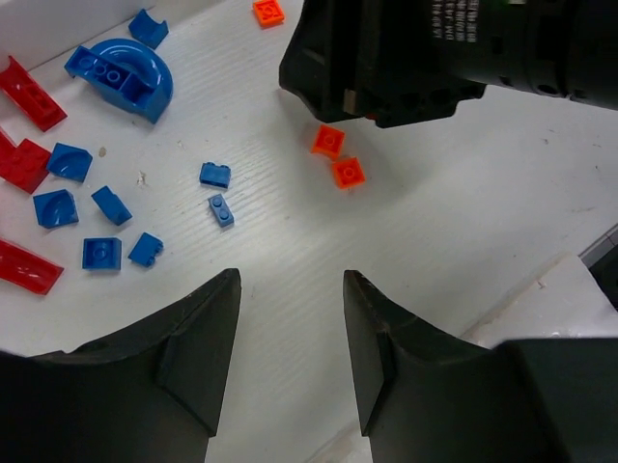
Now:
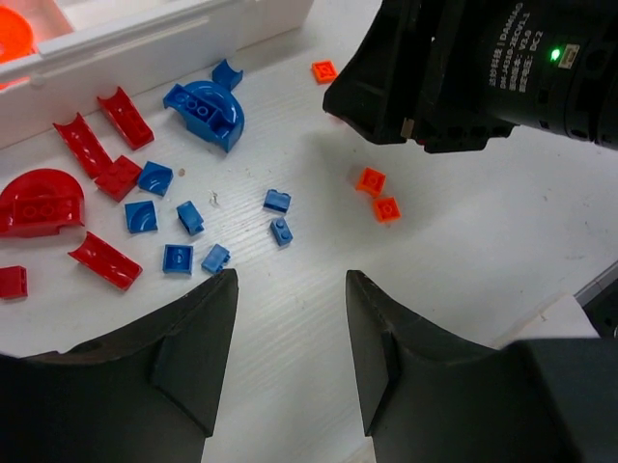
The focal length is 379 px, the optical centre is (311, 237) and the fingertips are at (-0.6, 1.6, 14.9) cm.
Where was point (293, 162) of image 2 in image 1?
[234, 127]
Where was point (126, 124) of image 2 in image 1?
[27, 102]
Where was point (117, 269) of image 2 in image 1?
[29, 271]
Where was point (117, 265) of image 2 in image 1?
[29, 267]
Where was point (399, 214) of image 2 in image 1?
[364, 177]
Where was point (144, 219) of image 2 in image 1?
[57, 211]
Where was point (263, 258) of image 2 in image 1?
[202, 244]
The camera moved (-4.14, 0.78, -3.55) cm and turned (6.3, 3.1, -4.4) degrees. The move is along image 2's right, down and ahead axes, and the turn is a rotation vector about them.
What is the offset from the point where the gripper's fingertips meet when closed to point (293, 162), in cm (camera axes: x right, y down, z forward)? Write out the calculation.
Same point in image 1: (234, 127)
Lens distortion: small
Without the rotation = (234, 127) rotated by (-6.3, -3.1, 4.4) degrees = (222, 164)
Parallax in x = 222 - 293 = -71 px
Pixels from centre = 222 - 311 = -89 px
Depth = (focal length · move right - pixels from centre · move ahead) / parallax = (379 · (-4.14) - (-89) · (-3.55)) / (-71) = (-1569.06 - 315.95) / (-71) = -1885.01 / (-71) = 26.5 cm
Right of the camera = (x - centre x) · depth / focal length = (293 - 311) · 26.5 / 379 = -1.3 cm
Down from the camera = (y - centre y) · depth / focal length = (162 - 237) · 26.5 / 379 = -5.2 cm
Offset = (right, down, depth) - fingertips = (-1.3, -5.2, 26.5) - (-0.6, 1.6, 14.9) = (-0.7, -6.8, 11.6) cm
Between the fingers? no
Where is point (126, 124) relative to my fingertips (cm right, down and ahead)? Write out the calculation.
Same point in image 1: (27, 102)
Lens distortion: small
Without the rotation = (27, 102) rotated by (-6.3, -3.1, 4.4) degrees = (15, 121)
Parallax in x = 15 - 126 = -111 px
Pixels from centre = 15 - 311 = -296 px
Depth = (focal length · move right - pixels from centre · move ahead) / parallax = (379 · (-4.14) - (-296) · (-3.55)) / (-111) = (-1569.06 - 1050.8) / (-111) = -2619.86 / (-111) = 23.6 cm
Right of the camera = (x - centre x) · depth / focal length = (126 - 311) · 23.6 / 379 = -11.5 cm
Down from the camera = (y - centre y) · depth / focal length = (124 - 237) · 23.6 / 379 = -7.0 cm
Offset = (right, down, depth) - fingertips = (-11.5, -7.0, 23.6) - (-0.6, 1.6, 14.9) = (-10.9, -8.6, 8.7) cm
Between the fingers? no
